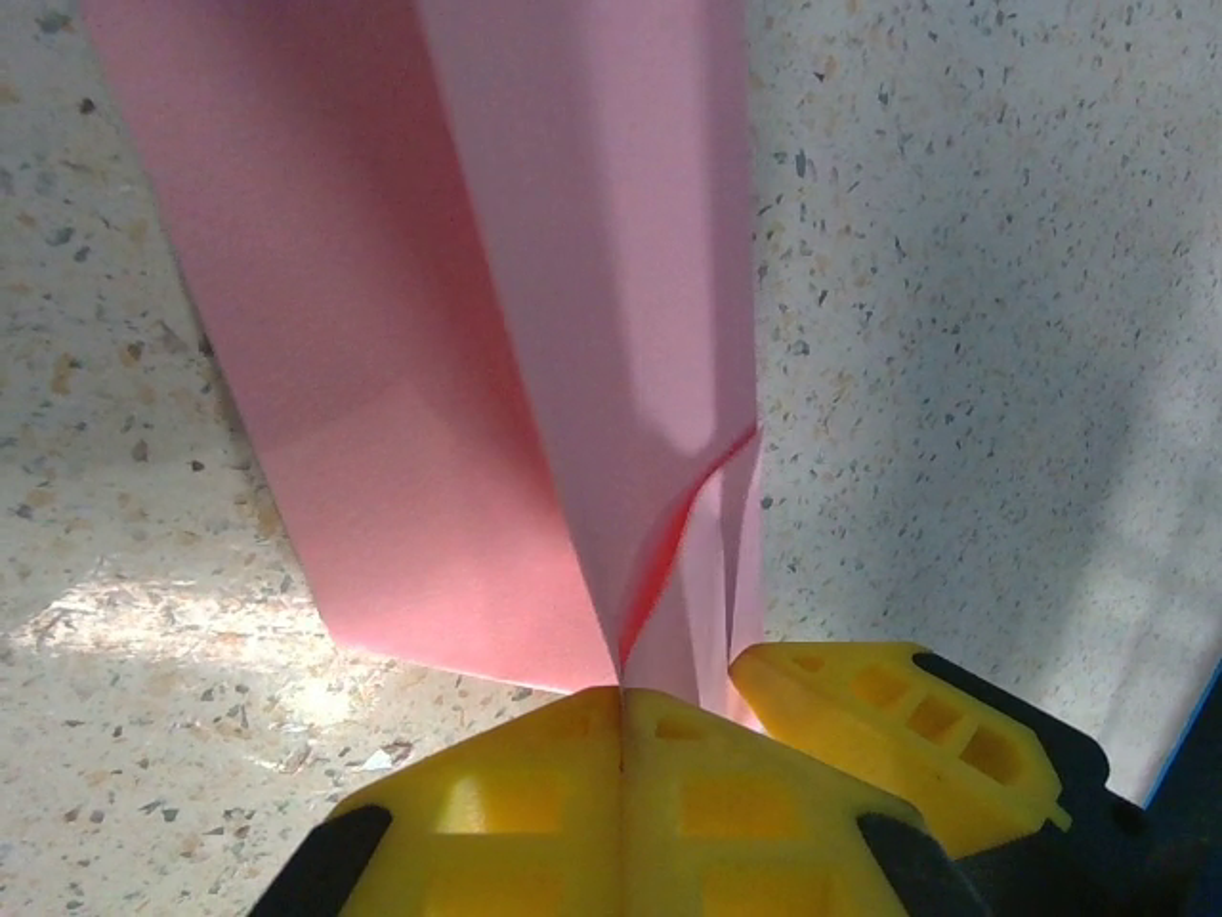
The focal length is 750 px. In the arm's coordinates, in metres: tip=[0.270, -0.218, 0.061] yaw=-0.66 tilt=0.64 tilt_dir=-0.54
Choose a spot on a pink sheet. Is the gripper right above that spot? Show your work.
Pink sheet: pixel (493, 447)
Where the gripper would land: (461, 571)
Error right in the image ≈ 0.006 m
Error up in the image ≈ 0.023 m
Image right, in the arm's axes = (cos(yaw), sin(yaw)) = (cos(-0.66), sin(-0.66)) = (0.790, -0.613)
Image up, in the arm's axes = (-sin(yaw), cos(yaw)) = (0.613, 0.790)
Move = error right * image right + error up * image up = 0.006 * (0.790, -0.613) + 0.023 * (0.613, 0.790) = (0.019, 0.014) m
Target = tip + move = (0.270, -0.218) + (0.019, 0.014) = (0.289, -0.204) m
Distance to move = sqrt(0.019^2 + 0.014^2) = 0.024 m
Lined up (within 0.02 m)? 0.024 >= 0.02, so no
